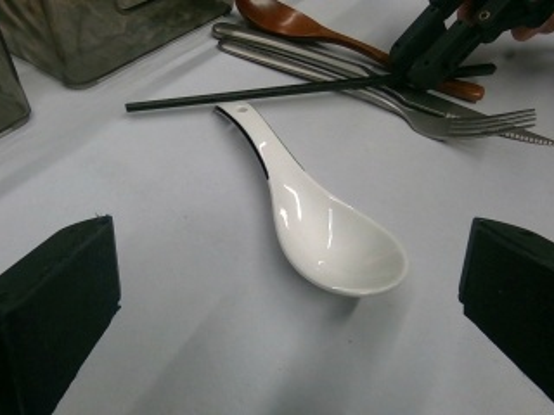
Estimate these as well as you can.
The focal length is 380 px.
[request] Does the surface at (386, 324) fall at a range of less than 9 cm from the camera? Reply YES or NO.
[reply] NO
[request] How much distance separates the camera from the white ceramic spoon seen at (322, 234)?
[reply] Around 15.1 cm
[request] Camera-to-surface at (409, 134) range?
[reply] Around 22.2 cm
